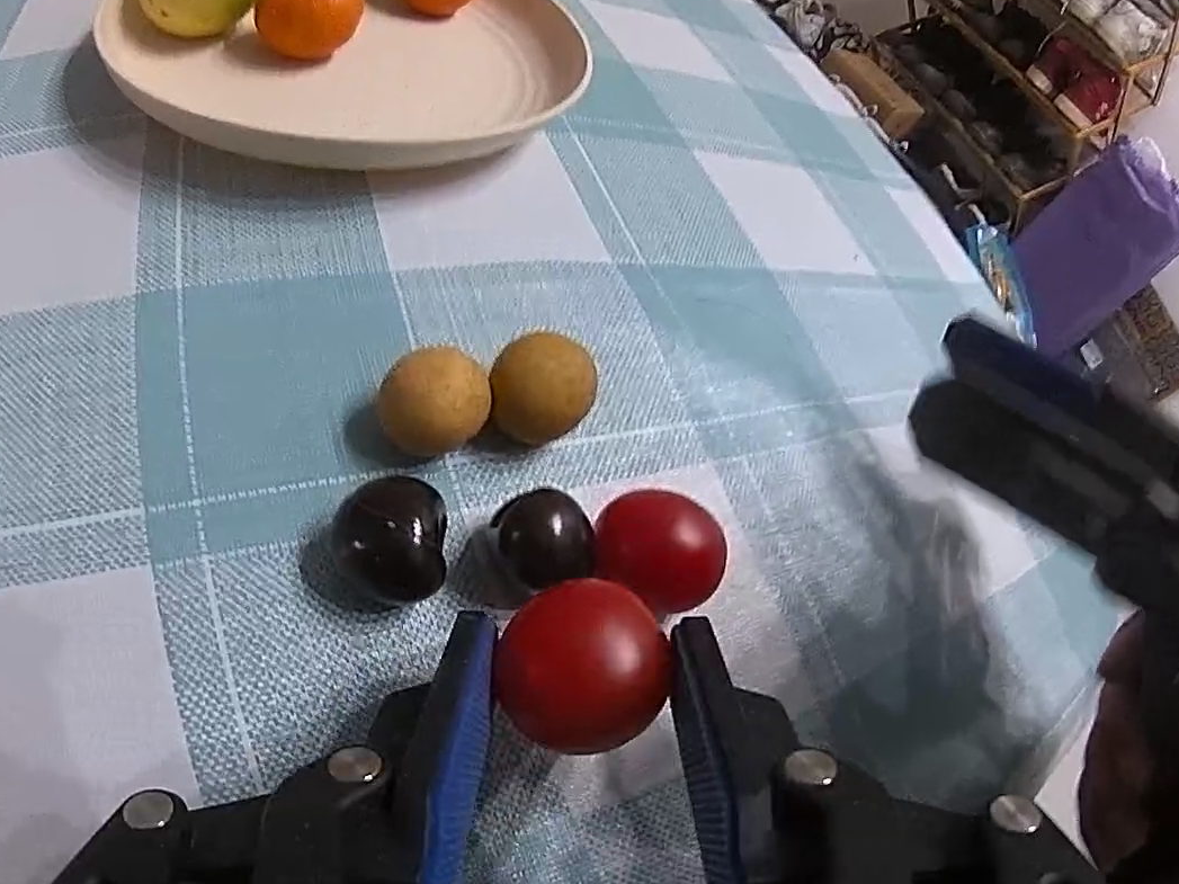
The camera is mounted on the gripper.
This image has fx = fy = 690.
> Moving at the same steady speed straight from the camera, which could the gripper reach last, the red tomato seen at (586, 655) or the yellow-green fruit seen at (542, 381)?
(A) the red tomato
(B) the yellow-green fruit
B
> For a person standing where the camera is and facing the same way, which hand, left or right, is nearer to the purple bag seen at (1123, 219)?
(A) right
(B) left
A
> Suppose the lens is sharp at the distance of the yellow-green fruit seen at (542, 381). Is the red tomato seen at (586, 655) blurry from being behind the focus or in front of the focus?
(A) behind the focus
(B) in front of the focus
B
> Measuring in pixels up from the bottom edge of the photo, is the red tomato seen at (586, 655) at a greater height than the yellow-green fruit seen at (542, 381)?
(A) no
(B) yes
A
